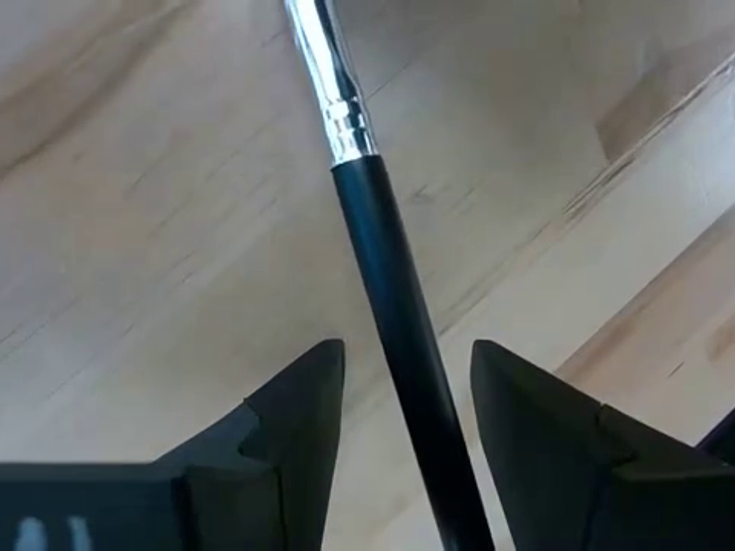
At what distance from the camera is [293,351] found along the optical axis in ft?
0.34

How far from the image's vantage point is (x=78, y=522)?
1.38 inches

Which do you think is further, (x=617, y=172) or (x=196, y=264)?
(x=617, y=172)

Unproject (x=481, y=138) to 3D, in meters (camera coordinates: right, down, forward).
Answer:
(0.023, -0.028, 0.100)

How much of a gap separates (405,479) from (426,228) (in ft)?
0.23

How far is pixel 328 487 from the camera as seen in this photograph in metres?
0.09

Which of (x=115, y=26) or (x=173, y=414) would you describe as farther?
(x=173, y=414)

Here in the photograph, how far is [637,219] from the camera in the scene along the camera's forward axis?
0.413ft

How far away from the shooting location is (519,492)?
8.1 cm

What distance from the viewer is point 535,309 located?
124mm

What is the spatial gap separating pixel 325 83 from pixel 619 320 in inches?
4.17

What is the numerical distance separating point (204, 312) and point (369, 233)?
35 millimetres

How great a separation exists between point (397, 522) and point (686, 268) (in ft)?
0.36

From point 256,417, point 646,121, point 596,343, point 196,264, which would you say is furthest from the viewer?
point 596,343

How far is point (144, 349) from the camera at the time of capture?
9.1 cm

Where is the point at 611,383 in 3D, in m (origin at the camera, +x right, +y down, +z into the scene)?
(0.074, 0.033, 0.148)

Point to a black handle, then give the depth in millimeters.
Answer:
[389,291], 86 millimeters

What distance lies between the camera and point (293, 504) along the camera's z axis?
62 millimetres
